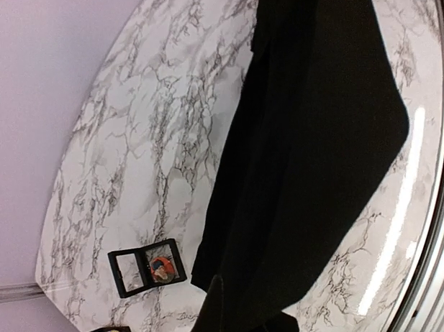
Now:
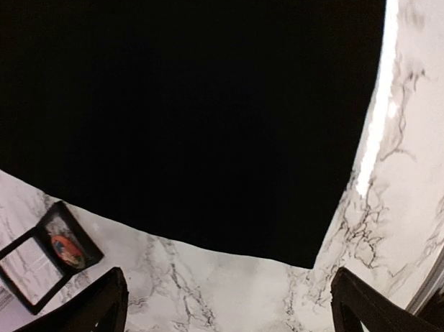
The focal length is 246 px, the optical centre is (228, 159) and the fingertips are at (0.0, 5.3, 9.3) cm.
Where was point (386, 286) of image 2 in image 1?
[352, 329]
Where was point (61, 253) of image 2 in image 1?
[156, 269]
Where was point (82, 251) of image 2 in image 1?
[175, 271]
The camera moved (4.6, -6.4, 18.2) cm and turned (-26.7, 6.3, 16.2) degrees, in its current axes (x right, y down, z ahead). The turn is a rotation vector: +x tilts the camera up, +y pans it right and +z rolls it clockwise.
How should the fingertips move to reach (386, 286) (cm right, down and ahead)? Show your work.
In image 1: (352, 329)
Lens distortion: too large to triangulate
Depth by eye: about 15.9 cm
Right of the camera: about 13.4 cm
Down from the camera: about 10.8 cm
Offset = (right, down, depth) - fingertips = (13.4, 10.8, 15.9) - (0.0, 5.3, 9.3) = (13.4, 5.5, 6.6) cm
Would the fingertips close on that exact spot? no
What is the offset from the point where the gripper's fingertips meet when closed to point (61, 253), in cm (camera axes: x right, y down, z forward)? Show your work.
In image 1: (156, 269)
Lens distortion: too large to triangulate
Depth by eye: about 19.8 cm
Right of the camera: about -17.0 cm
Down from the camera: about 9.6 cm
Offset = (right, down, depth) - fingertips = (-17.0, 9.6, 19.8) - (0.0, 5.3, 9.3) = (-17.0, 4.3, 10.5) cm
Would the fingertips close on that exact spot? no
